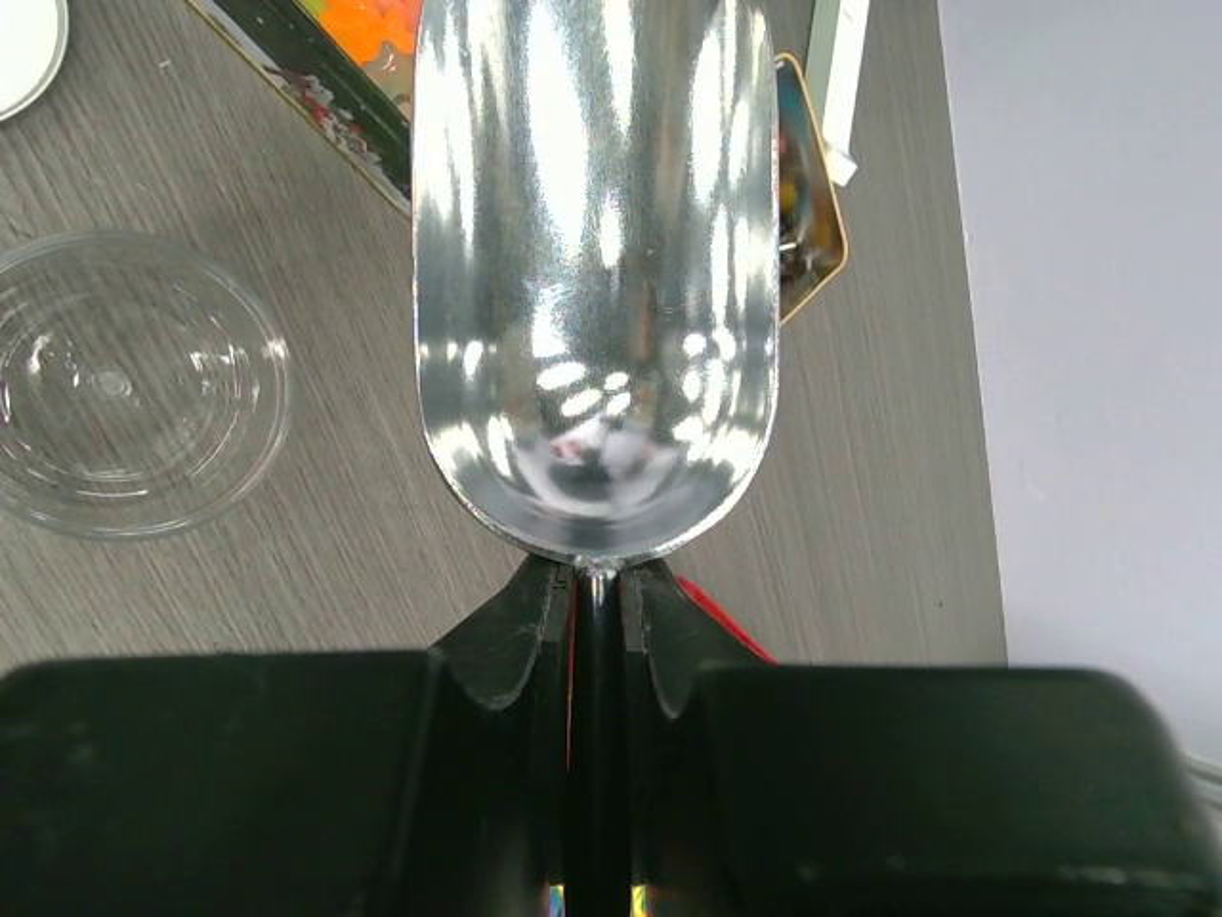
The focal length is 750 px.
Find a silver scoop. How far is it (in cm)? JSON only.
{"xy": [596, 138], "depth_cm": 10.7}
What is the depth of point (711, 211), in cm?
11.0
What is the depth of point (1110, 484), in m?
0.596
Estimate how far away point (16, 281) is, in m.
0.222
